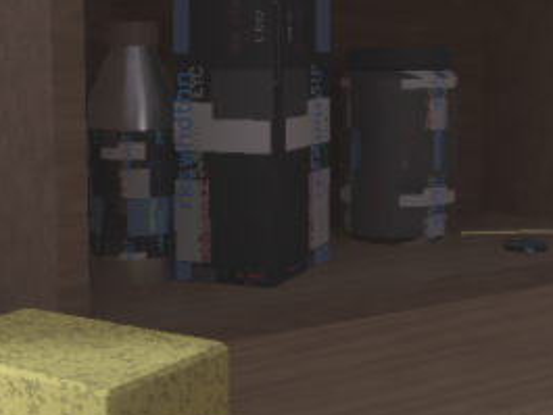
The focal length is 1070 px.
[request] Is the box @ [251, 126] nearer the camera than the sponge @ [55, 384] is?
[reply] no
[request] How far does the camera sit from the spot at pixel [268, 142]? No need to be exact.
[reply] 575 millimetres
[request] Estimate how far from the lens the spot at pixel [126, 182] is. No need to be exact.
[reply] 585 millimetres
[request] I'm trying to figure out if the spot at pixel [69, 242] or the spot at pixel [32, 345] is closer to the camera. Which?
[reply] the spot at pixel [32, 345]
[request] Compute the depth of the spot at pixel [416, 288] in camera coordinates. No need to be exact.
[reply] 605 millimetres
[request] Say the depth of the spot at pixel [167, 67]. No need to be exact.
[reply] 698 millimetres
[request] Could you work out the distance between the sponge @ [55, 384] and the box @ [251, 126]? No need to be exact.
[reply] 249 millimetres
[request] How far into the scene is the spot at pixel [213, 307], counting from the camera? No need to be exact.
[reply] 545 millimetres
